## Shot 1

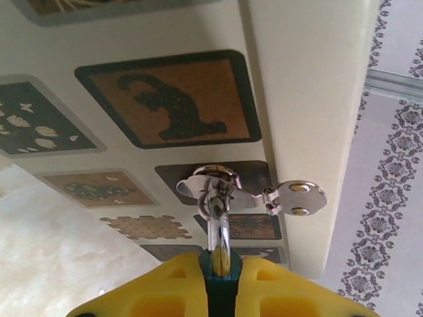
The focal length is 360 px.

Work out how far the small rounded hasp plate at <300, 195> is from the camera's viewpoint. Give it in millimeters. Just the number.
89
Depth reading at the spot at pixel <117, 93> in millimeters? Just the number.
67
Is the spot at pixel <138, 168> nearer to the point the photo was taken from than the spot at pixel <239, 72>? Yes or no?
no
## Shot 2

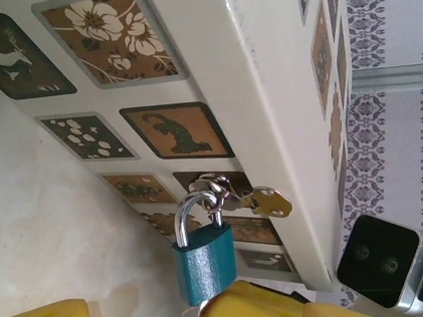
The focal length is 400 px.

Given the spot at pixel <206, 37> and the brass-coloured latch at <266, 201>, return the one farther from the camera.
brass-coloured latch at <266, 201>
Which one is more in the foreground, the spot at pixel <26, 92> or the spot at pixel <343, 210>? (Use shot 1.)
spot at pixel <26, 92>
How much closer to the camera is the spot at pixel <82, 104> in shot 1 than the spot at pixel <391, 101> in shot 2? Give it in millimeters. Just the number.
744
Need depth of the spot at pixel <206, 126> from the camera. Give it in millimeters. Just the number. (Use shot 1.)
72
